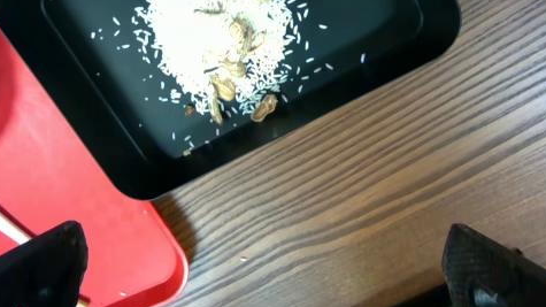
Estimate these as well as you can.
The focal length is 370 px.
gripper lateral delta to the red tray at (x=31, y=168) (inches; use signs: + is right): -8
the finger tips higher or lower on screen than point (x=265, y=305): higher
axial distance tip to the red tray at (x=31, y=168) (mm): 200
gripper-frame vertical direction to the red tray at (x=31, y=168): down
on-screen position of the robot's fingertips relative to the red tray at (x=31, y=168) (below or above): below
